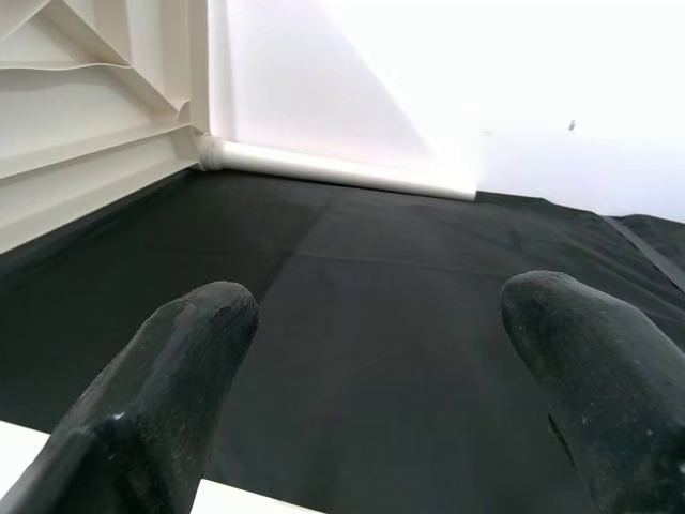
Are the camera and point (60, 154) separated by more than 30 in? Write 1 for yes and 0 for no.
0
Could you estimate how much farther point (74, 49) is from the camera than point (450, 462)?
Roughly 6.9 in
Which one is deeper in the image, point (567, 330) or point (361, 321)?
Point (361, 321)
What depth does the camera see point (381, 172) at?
Roughly 23.9 in
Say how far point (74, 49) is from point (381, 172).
Roughly 14.9 in
